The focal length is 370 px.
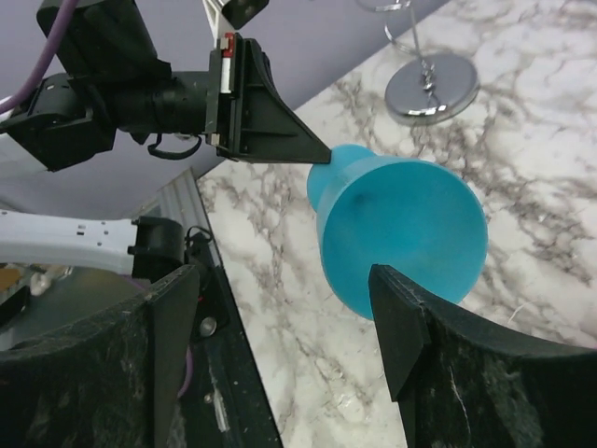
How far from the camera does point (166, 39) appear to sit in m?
0.608

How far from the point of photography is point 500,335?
0.075 metres

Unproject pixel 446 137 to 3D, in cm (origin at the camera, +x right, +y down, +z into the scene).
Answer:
(21.8, -13.1, 54.5)

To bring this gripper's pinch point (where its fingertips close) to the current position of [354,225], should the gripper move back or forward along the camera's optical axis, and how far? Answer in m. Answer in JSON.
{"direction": "forward", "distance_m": 0.093}

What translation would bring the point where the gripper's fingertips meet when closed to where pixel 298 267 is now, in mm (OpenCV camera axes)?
(4, 43, 395)

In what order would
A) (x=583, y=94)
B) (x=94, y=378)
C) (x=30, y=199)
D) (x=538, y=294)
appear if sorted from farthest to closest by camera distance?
(x=30, y=199)
(x=583, y=94)
(x=538, y=294)
(x=94, y=378)

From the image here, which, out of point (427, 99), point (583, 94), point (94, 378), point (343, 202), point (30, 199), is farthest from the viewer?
point (30, 199)

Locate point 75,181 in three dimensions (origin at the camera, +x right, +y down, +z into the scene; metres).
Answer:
(-0.445, -0.087, 0.720)

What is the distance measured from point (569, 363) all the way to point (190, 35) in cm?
70.1

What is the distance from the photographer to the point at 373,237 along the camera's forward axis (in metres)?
0.242

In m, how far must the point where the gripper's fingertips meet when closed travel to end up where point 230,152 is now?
0.187

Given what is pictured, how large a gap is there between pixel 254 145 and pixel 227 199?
0.389 m

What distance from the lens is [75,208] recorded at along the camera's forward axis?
0.759 m

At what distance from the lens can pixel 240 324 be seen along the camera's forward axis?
540 millimetres

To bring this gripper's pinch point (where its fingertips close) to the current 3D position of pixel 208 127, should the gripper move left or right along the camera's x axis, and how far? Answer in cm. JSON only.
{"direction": "left", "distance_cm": 6.8}

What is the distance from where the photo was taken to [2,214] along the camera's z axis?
434mm

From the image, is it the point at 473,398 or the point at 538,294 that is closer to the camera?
the point at 473,398

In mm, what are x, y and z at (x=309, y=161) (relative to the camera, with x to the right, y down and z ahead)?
(8, -56, 319)

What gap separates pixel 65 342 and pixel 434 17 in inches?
32.13

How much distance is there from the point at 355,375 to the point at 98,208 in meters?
0.644

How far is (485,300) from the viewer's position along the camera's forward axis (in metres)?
0.410

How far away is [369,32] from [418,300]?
76.0cm

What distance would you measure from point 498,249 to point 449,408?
411 millimetres

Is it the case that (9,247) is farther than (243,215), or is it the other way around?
(243,215)

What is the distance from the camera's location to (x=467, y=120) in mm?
544

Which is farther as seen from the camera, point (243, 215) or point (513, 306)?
point (243, 215)

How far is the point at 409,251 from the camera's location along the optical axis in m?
0.239
